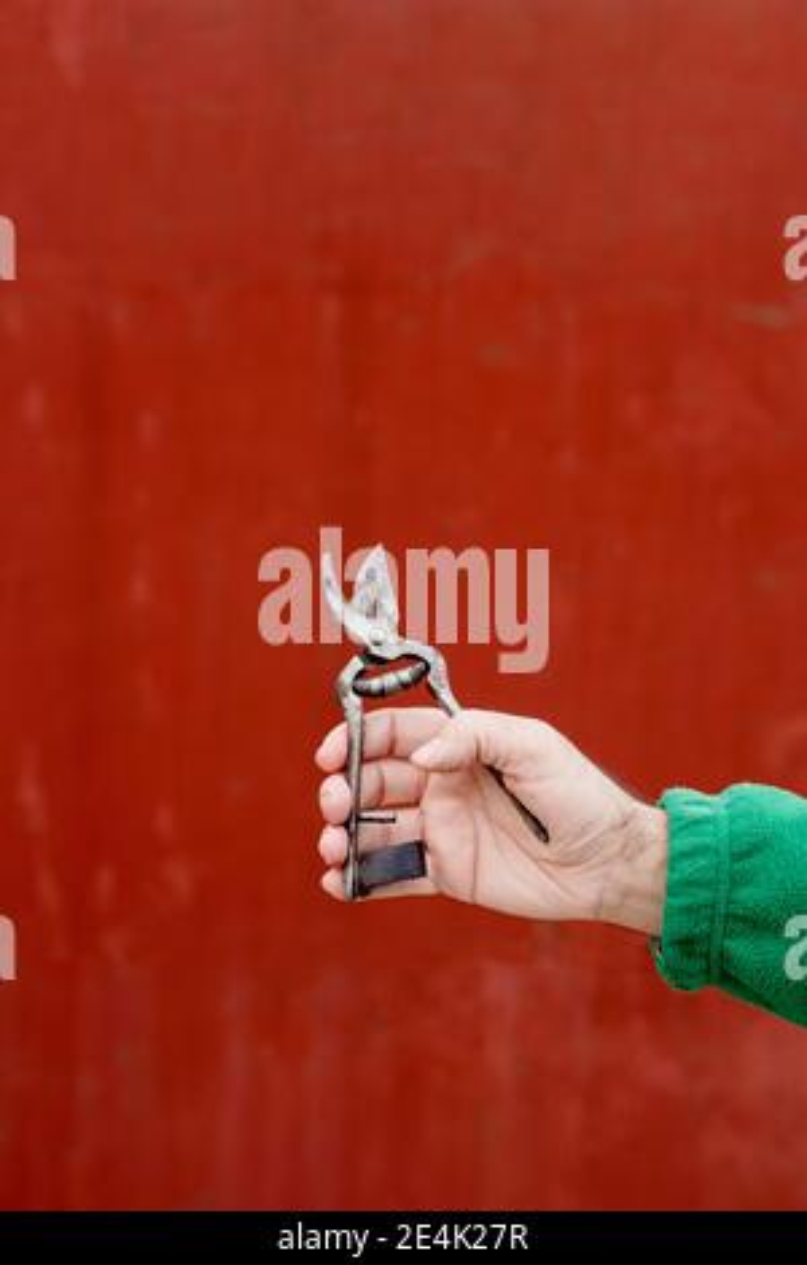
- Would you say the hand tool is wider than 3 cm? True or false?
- True.
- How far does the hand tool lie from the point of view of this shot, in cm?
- About 124 cm.
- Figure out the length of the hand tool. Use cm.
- 18 cm, roughly.
